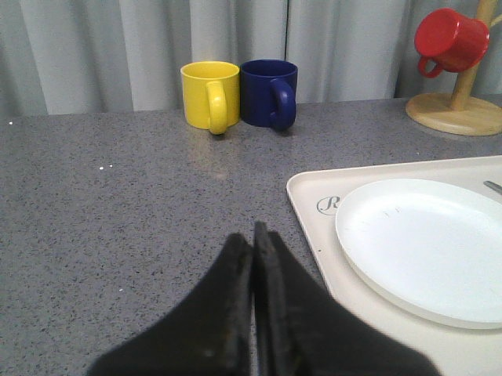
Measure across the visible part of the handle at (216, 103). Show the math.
Physical span: about 7.5 cm
Edge pixels: (215, 81), (218, 134)
Apparent span = sqrt((218 - 215)^2 + (134 - 81)^2) = 53 px
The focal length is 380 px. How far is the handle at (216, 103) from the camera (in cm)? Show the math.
Distance from the camera = focal length * physical span / apparent span = 380 * 7.5 / 53 = 53.8 cm
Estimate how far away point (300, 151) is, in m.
0.526
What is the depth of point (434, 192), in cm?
41.9
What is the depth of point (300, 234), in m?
0.380
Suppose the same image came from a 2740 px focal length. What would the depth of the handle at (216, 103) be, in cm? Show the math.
Distance from the camera = focal length * physical span / apparent span = 2740 * 7.5 / 53 = 387.7 cm
